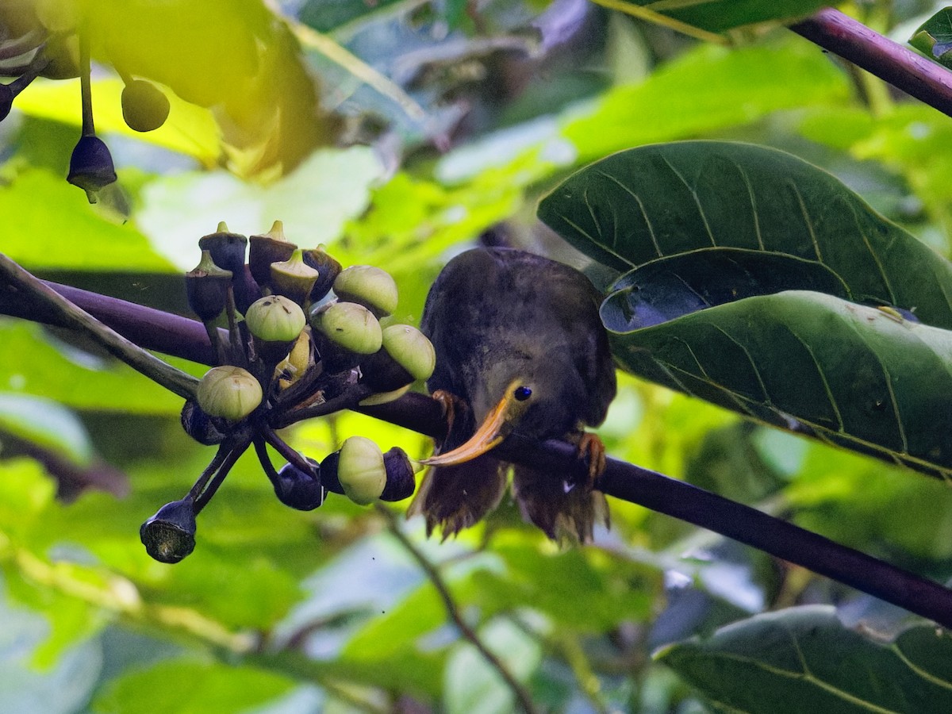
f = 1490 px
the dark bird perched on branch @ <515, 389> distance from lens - 52.5 cm
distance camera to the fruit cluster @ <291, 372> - 42.6 cm
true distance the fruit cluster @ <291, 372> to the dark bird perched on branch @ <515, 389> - 12.0 cm
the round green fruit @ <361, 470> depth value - 41.6 cm
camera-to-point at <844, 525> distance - 75.2 cm
